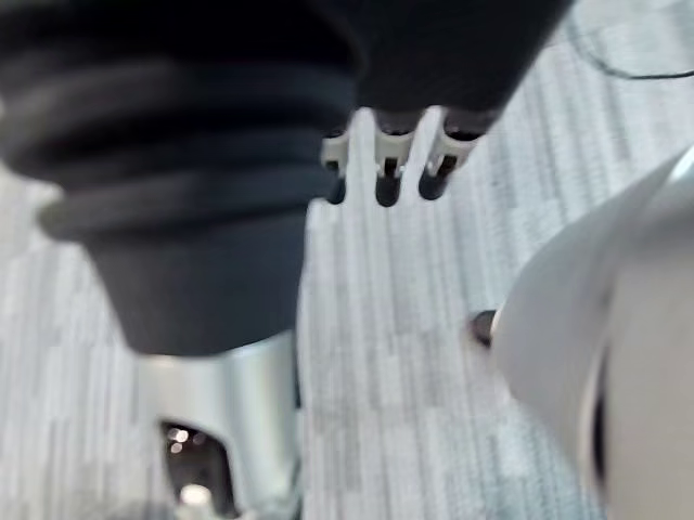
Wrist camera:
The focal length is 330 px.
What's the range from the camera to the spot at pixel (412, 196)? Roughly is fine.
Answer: 63 centimetres
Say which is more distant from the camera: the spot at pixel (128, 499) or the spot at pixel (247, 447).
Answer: The spot at pixel (128, 499)
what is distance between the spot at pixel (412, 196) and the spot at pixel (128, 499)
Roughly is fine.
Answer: 88 centimetres
